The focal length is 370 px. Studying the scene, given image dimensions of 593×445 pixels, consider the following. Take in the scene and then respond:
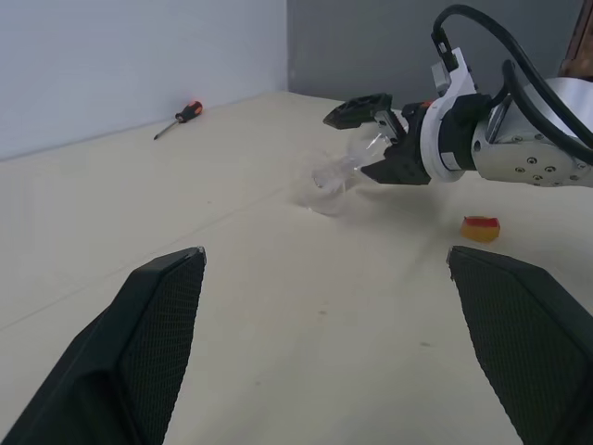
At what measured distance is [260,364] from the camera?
217mm

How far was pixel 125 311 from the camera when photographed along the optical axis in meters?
0.066

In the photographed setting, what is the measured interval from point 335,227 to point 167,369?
0.910 ft

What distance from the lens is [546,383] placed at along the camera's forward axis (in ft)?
0.217

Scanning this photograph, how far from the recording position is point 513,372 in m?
0.076

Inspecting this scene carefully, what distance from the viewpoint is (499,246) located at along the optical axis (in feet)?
1.045

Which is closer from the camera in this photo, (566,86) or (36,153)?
(566,86)

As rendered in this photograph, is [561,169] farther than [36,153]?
No

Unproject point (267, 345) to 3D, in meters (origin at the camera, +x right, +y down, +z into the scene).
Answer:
(-0.019, 0.076, 0.230)

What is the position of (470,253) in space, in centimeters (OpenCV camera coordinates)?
(4.4, 0.7, 9.3)

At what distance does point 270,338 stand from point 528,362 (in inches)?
7.14

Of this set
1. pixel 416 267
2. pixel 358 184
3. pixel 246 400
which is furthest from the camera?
pixel 358 184

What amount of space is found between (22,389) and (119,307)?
20.4 cm

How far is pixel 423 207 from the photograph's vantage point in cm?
36.9

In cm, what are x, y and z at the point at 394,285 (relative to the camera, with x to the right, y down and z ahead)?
(7.3, 4.5, 27.6)

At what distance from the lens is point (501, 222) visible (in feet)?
1.142

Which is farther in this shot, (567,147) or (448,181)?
(448,181)

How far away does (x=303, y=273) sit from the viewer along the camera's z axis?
0.292 m

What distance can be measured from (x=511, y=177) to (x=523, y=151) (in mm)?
28

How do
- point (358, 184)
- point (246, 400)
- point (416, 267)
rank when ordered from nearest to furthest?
point (246, 400)
point (416, 267)
point (358, 184)

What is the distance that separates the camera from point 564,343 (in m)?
0.062

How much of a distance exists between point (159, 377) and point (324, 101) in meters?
0.783

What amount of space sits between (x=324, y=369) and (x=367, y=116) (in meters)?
0.221
